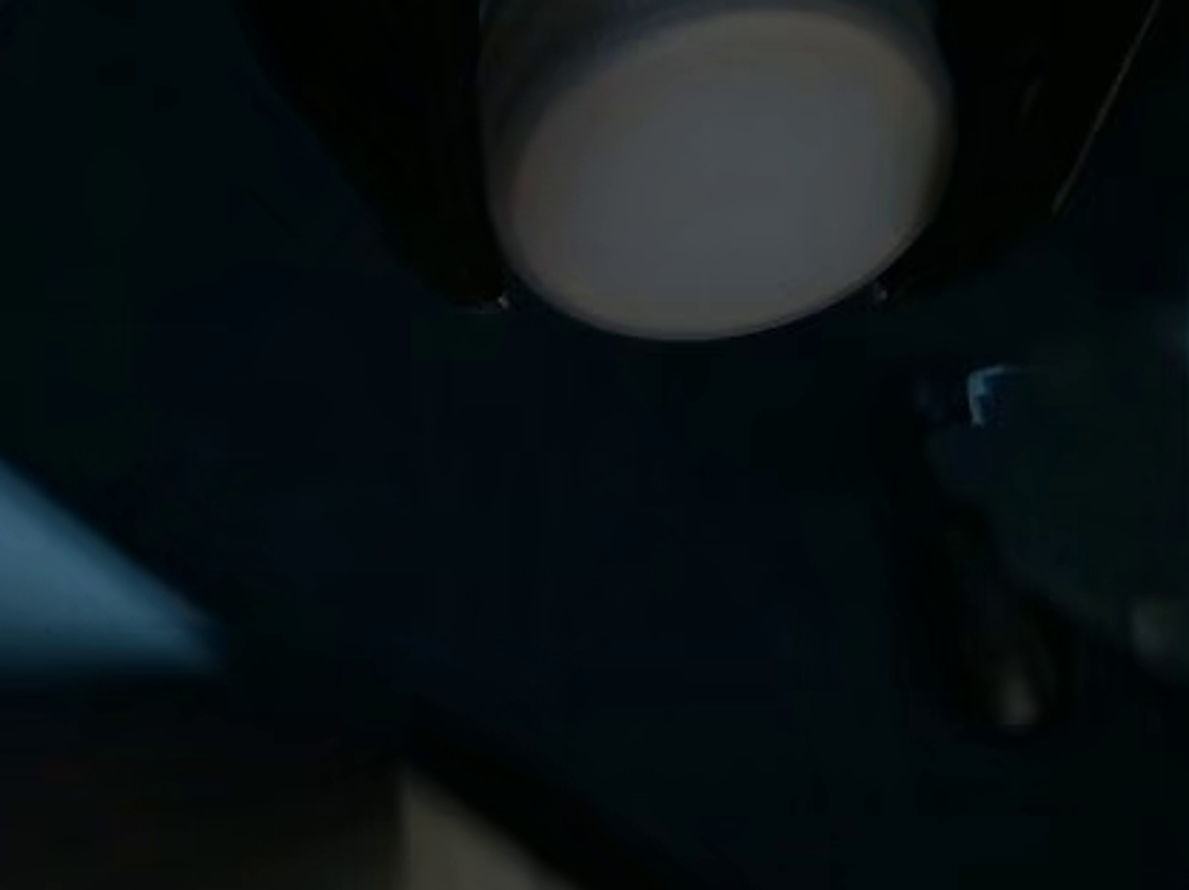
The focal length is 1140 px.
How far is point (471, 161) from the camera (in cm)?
8.1
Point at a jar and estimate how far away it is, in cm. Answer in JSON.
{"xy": [714, 118], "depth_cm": 7.3}
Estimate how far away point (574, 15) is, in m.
0.071
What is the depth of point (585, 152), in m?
0.075
